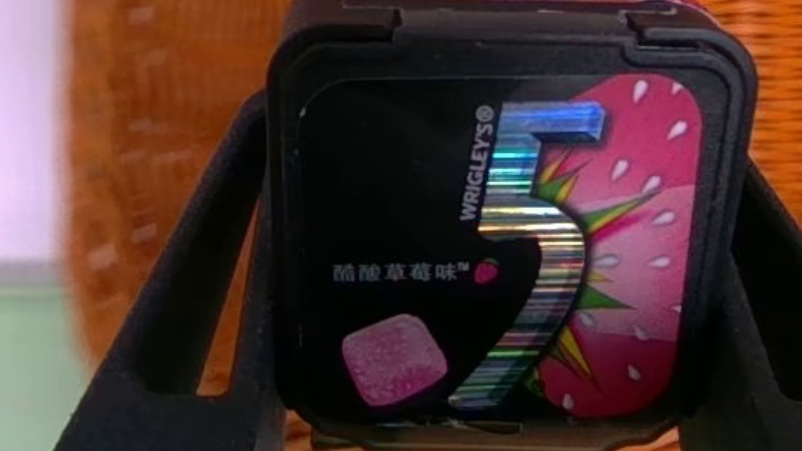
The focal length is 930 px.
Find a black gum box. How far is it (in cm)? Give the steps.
Pixel: (513, 89)
Opposite edges: (270, 173), (738, 184)
Span in pixels = √((738 − 270)² + (184 − 173)²) = 468 px
Physical span ≈ 4.7 cm
Distance from the camera = focal length × physical span / span in pixels = 930 × 4.7 / 468 = 9.3 cm
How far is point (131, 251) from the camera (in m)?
0.200
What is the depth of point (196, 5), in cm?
22.9
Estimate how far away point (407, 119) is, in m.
0.090
